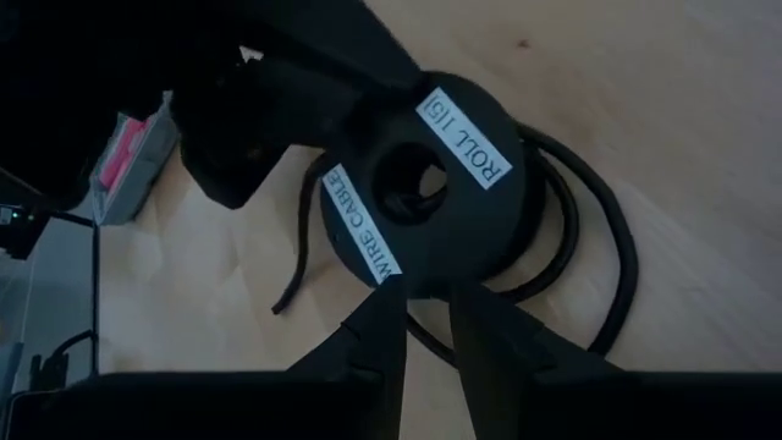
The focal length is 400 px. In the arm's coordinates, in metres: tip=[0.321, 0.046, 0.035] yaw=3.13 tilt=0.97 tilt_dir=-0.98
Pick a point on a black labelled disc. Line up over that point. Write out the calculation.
Black labelled disc: pixel (457, 232)
Spot straight below the gripper: (442, 292)
Error right in the picture ~ 0.007 m
Error up in the picture ~ 0.016 m
Picture right, in the arm's axes = (cos(yaw), sin(yaw)) = (cos(3.13), sin(3.13)) = (-1.000, 0.012)
Picture up, in the arm's axes = (-sin(yaw), cos(yaw)) = (-0.012, -1.000)
Move = error right * picture right + error up * picture up = 0.007 * (-1.000, 0.012) + 0.016 * (-0.012, -1.000) = (-0.007, -0.016) m
Target = tip + move = (0.321, 0.046) + (-0.007, -0.016) = (0.314, 0.030) m
Distance to move = sqrt((-0.007)**2 + (-0.016)**2) = 0.017 m
Lined up before moving (within 0.02 m)? 0.017 < 0.02, so yes
